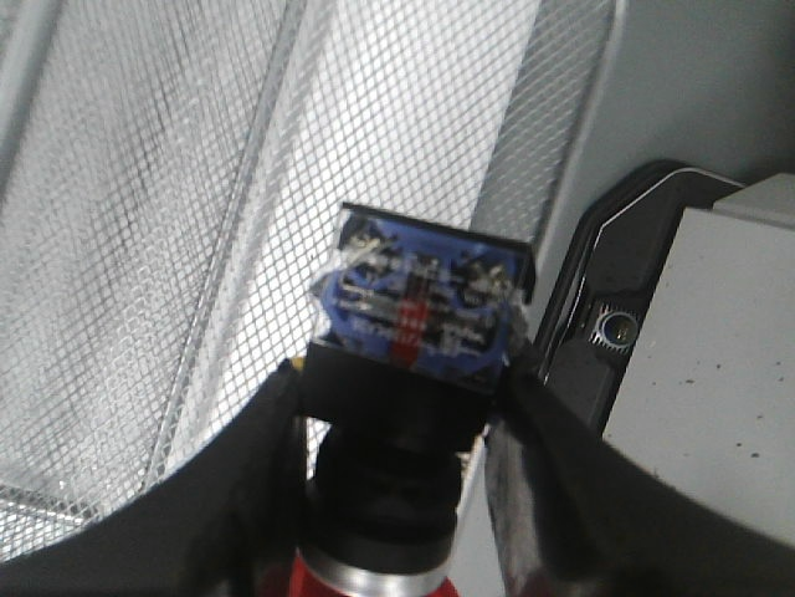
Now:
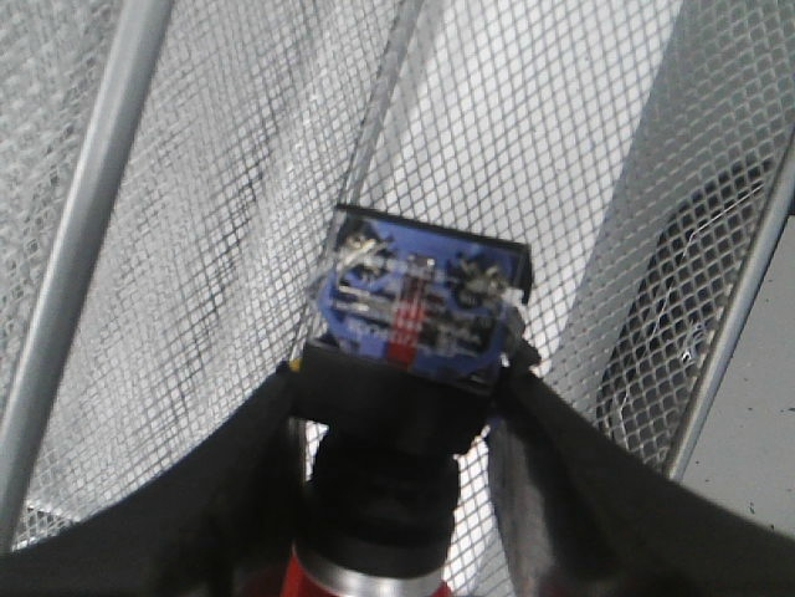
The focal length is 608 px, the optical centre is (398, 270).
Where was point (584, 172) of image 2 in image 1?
[456, 161]
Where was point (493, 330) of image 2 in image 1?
on the gripper
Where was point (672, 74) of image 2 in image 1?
[534, 77]
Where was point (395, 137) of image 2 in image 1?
[287, 125]
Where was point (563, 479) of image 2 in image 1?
on the gripper
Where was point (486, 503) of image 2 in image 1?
hidden
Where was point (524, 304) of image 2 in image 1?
on the gripper
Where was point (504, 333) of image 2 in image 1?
on the gripper
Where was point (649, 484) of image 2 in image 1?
on the gripper
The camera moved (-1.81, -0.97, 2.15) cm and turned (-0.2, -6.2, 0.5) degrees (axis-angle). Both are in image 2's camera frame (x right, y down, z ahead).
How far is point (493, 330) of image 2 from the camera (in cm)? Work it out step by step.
Same point in image 1: it moves with the camera, so can't triangulate
Depth by eye ≈ 10.3 cm
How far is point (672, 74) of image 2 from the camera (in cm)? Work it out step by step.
Same point in image 1: (534, 77)
Lens distortion: small
With the camera's turn undone = (534, 77) rotated by (0.2, 6.2, -0.5) degrees = (604, 67)
Disparity in x = 604 − 672 = -68 px
Pixels from centre = 604 − 398 = 206 px
Depth = (focal length × move right − pixels from centre × move ahead) / disparity = (608 × (-1.81) − 206 × 2.15) / (-68) = (-1100.48 − 442.9) / (-68) = -1543.38 / (-68) = 22.7 cm
